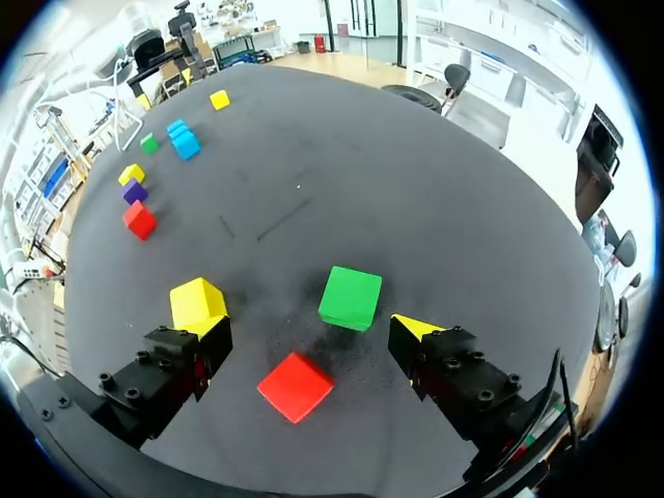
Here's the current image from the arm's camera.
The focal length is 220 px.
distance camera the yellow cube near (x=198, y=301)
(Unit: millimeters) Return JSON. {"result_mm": 122}
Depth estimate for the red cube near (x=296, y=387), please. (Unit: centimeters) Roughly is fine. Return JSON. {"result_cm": 9}
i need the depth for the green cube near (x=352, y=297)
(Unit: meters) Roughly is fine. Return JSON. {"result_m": 0.12}
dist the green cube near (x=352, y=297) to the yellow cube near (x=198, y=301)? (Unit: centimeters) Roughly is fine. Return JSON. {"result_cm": 10}
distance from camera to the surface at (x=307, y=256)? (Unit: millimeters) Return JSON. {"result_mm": 163}
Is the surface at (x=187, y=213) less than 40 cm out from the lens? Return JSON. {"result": true}
